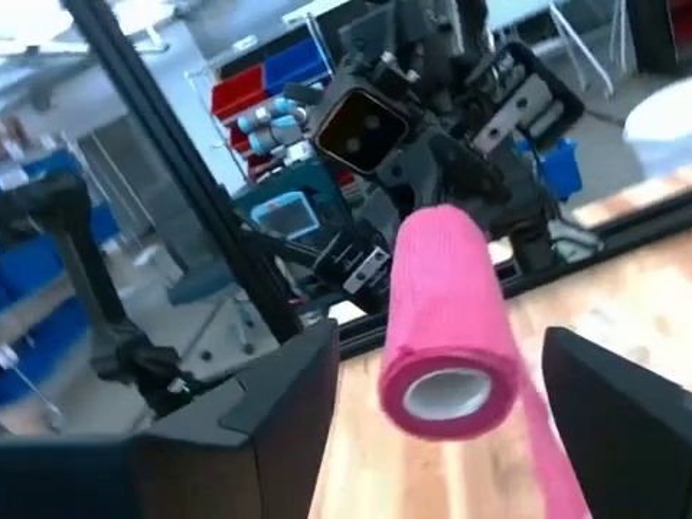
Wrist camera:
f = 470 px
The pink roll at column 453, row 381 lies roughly 22 mm from the fingertips.
